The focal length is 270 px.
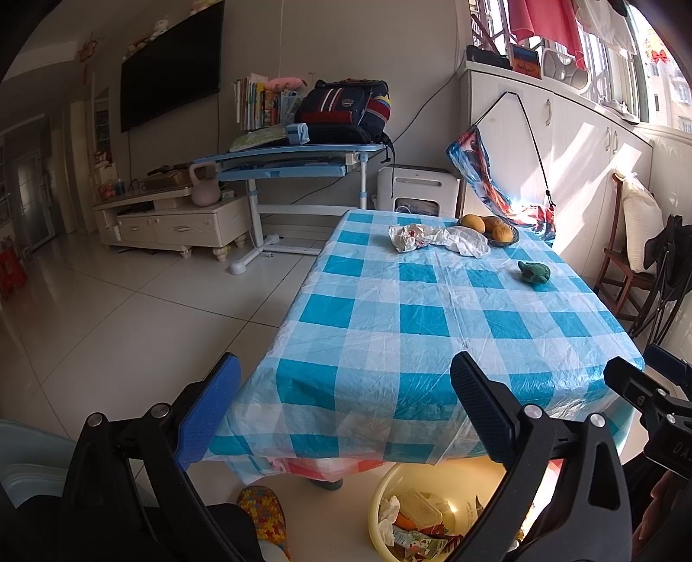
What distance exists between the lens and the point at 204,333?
885 millimetres

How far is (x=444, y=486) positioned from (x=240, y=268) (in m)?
1.220

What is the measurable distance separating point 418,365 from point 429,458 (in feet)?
0.460

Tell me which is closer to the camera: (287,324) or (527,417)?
(527,417)

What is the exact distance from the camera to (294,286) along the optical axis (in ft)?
3.822

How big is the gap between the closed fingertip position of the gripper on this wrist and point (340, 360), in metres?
0.114

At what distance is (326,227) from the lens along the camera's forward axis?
60.40 inches

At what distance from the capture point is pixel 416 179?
1035mm

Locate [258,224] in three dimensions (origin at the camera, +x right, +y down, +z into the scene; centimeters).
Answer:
(-46.8, -30.7, 138.1)

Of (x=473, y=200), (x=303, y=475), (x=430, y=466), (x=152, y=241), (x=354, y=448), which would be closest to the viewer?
(x=354, y=448)

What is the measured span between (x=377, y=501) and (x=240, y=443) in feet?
0.599

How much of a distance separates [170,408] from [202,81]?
1.859 metres

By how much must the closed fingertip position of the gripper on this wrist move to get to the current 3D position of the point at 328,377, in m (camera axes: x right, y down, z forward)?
(-0.014, 0.050, 0.092)

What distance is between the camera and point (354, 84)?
2.689 feet

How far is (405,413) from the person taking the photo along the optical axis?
8.49 inches

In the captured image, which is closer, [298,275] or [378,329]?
[378,329]

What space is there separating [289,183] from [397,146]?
62.7cm

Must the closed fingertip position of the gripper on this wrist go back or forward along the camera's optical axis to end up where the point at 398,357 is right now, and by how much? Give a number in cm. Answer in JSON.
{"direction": "forward", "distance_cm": 11.0}

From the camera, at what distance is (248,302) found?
105.2cm

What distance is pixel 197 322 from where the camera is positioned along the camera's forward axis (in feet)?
3.076

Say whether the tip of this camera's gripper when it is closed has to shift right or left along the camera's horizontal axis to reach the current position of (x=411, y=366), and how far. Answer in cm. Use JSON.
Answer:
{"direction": "right", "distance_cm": 6.1}

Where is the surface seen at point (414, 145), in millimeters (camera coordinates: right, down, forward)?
(350, -675, 1176)

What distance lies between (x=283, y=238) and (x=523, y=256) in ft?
4.531

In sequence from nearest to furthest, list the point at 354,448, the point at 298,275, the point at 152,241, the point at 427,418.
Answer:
the point at 427,418 → the point at 354,448 → the point at 298,275 → the point at 152,241

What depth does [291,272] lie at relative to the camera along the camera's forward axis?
126.5 centimetres

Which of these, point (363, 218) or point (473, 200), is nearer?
point (363, 218)

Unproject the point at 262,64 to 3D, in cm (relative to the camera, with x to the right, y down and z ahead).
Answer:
(-46.0, -122.1, 108.3)
